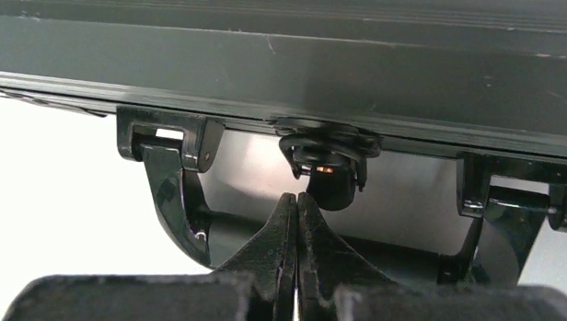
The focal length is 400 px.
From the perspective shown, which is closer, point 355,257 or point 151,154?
point 355,257

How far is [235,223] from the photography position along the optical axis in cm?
15.8

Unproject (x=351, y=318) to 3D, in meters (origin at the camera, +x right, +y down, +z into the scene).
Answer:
(0.006, 0.013, 0.032)

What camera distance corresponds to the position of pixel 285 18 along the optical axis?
74mm

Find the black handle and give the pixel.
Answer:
(177,205)

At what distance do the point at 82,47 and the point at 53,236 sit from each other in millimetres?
149

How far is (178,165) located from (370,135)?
0.073 m

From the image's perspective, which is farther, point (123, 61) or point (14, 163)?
point (14, 163)

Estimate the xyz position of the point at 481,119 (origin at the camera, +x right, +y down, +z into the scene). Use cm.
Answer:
(3.7, -0.8, 7.1)

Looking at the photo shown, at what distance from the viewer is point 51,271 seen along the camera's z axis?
0.204m

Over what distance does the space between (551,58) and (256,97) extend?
5.4 cm

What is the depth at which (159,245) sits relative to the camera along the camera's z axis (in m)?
0.189

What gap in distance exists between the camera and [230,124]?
0.150m

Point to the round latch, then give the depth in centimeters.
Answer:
(327, 154), 12.1 centimeters

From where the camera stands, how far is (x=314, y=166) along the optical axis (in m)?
0.130

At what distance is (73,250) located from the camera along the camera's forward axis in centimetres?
20.2

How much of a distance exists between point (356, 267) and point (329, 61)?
0.135ft

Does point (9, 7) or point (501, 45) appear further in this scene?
point (9, 7)

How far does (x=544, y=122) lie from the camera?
0.068 meters
